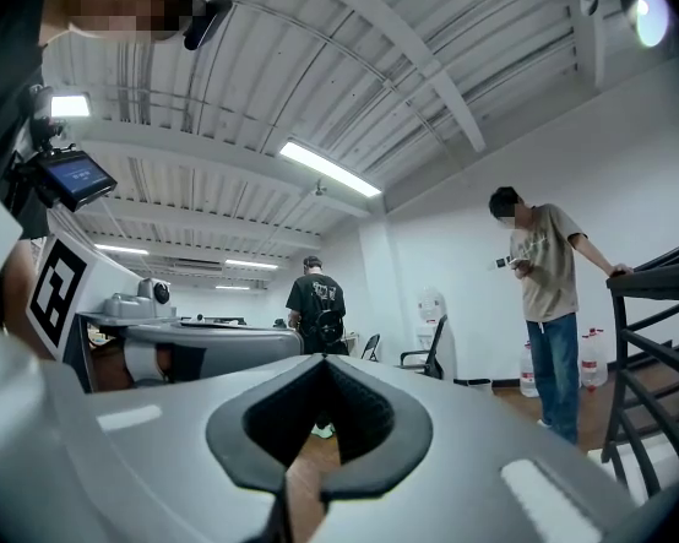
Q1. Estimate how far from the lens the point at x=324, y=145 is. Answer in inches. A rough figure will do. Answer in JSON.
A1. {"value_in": 69}

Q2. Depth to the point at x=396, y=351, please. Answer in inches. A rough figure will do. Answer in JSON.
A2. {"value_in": 87}

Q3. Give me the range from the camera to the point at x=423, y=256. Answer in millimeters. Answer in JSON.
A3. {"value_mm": 2195}

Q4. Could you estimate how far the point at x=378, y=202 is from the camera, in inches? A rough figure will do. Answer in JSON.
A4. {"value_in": 101}

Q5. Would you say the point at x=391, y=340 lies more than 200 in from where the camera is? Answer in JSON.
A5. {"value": false}

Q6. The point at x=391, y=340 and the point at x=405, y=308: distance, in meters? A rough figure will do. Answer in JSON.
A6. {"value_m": 0.45}

